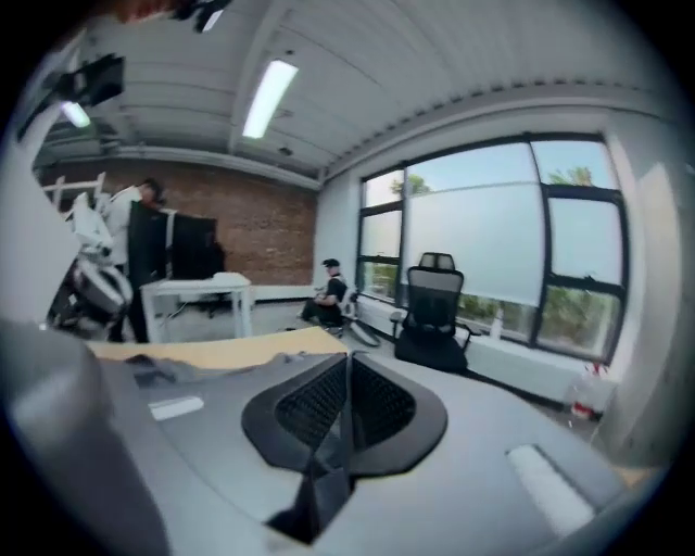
Measure how far the spot at pixel 419,215 and the spot at pixel 304,344 are from each other. Give it in cm.

approximately 212 centimeters

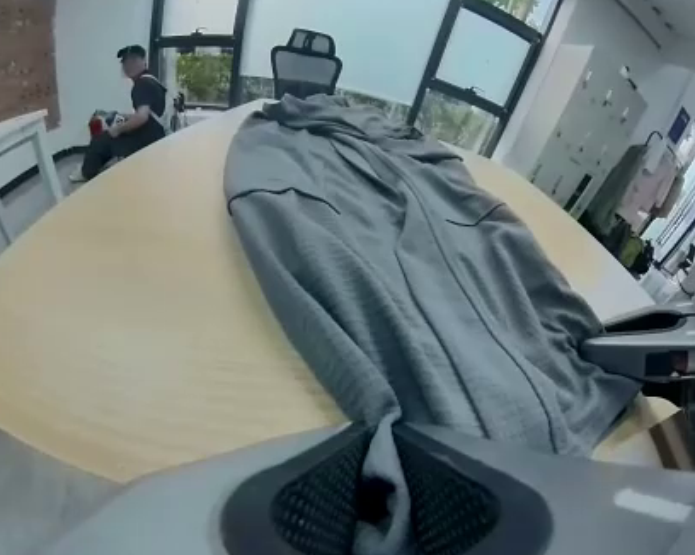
Measure how far the spot at pixel 350,150 and the spot at pixel 407,109 are from each other. Give it in cm.

approximately 231 centimeters

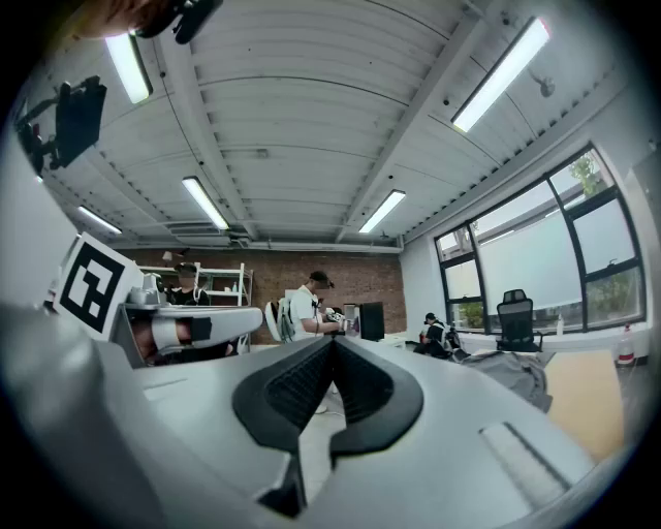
Measure how far the spot at pixel 256,224 and the spot at pixel 379,151 are from each other. Give it in cm.

approximately 259 centimeters

